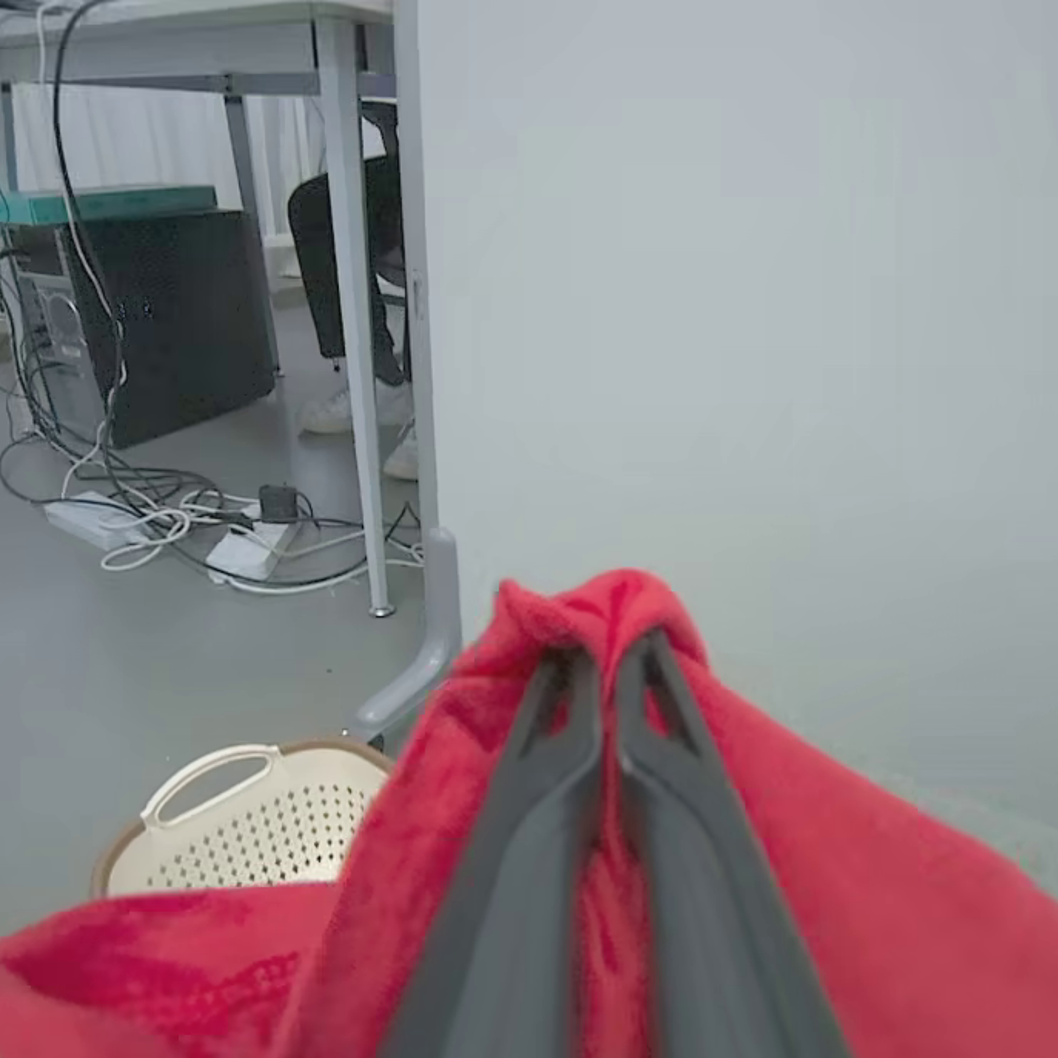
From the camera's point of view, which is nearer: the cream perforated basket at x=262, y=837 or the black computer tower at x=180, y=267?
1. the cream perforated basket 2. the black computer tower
1

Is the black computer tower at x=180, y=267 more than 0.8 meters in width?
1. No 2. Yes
1

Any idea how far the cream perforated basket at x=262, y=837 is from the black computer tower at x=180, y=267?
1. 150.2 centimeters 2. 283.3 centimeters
1

